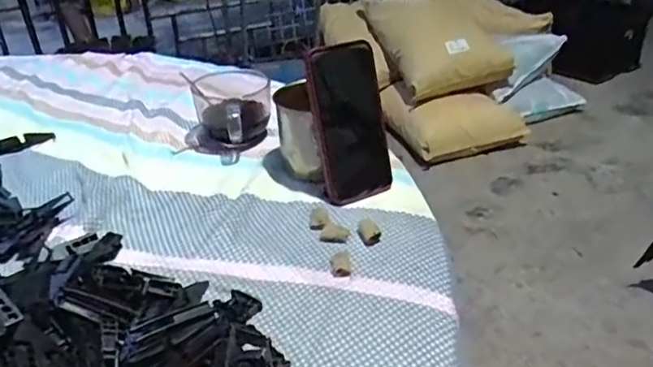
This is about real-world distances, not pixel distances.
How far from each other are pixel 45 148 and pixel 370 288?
475 millimetres

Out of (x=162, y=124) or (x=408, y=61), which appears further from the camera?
(x=408, y=61)

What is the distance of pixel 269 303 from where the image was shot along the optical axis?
46.1cm

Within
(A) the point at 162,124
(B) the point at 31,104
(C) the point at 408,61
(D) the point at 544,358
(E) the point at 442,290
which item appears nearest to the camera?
(E) the point at 442,290

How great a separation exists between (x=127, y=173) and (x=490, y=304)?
121.9cm

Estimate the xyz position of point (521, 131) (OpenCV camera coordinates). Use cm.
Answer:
(82.7, -21.8, 236.5)

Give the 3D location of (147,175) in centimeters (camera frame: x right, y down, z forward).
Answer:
(-20.6, -0.9, 64.3)

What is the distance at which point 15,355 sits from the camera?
1.165 feet

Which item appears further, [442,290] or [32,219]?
[32,219]

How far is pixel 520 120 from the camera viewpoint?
2.325m

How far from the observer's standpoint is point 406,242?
20.60 inches

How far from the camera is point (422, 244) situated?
52.4cm

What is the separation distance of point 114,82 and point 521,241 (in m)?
1.382

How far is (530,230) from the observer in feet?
6.093

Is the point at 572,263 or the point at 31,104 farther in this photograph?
the point at 572,263

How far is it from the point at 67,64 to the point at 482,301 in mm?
1226

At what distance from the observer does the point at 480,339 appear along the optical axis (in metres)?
1.524

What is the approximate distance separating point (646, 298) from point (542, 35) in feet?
4.434

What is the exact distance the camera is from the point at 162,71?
0.924m

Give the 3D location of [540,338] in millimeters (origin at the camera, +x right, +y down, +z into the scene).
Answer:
(580, 422, 1514)

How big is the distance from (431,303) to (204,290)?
19.0 centimetres

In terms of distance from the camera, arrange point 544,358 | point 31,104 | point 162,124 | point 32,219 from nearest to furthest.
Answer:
point 32,219, point 162,124, point 31,104, point 544,358

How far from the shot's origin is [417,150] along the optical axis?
7.707 feet
